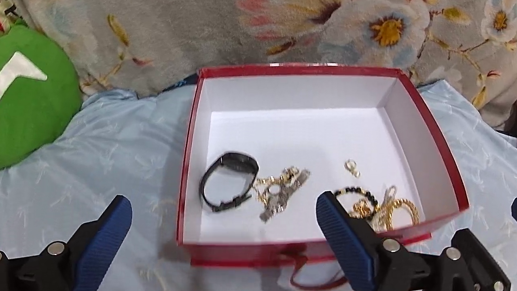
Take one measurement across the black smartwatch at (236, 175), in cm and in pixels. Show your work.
Real size ≈ 8.4 cm
Edges: (205, 203), (254, 159)
Size in the image = sqrt((254 - 205)^2 + (203 - 159)^2) = 66 px
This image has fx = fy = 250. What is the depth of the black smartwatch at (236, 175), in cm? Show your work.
Distance from the camera = focal length * real size / size in the image = 250 * 8.4 / 66 = 31.8 cm
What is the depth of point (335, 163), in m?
0.326
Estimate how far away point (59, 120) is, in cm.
45.6
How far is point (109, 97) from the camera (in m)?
0.510
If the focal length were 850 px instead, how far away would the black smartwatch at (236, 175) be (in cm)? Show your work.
Distance from the camera = focal length * real size / size in the image = 850 * 8.4 / 66 = 108.2 cm
